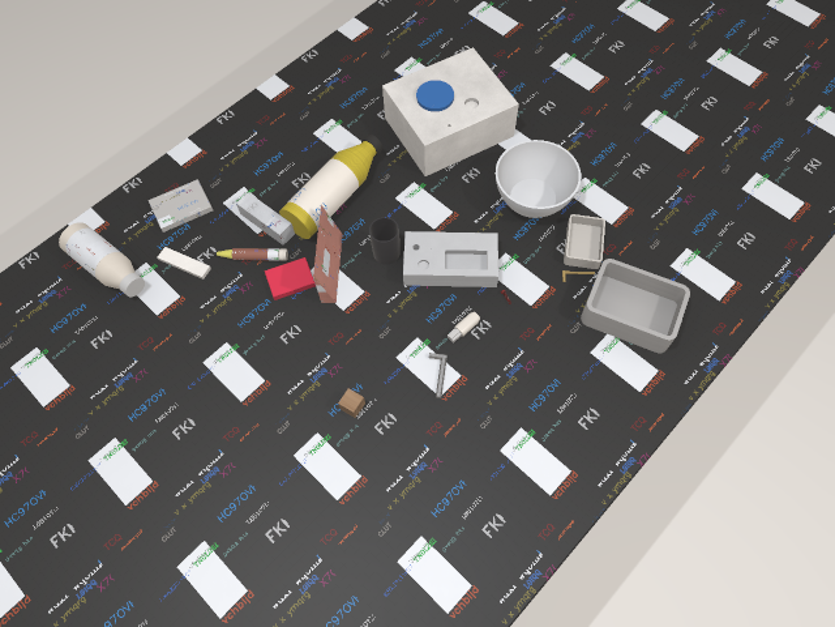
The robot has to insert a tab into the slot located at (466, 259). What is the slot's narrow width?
1.2 inches
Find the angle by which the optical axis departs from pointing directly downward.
27°
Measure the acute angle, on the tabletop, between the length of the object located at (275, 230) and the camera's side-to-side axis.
39°
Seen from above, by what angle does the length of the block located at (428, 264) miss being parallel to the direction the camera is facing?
86°
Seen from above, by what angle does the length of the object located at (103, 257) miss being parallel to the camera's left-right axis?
39°
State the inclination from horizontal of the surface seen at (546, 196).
0°
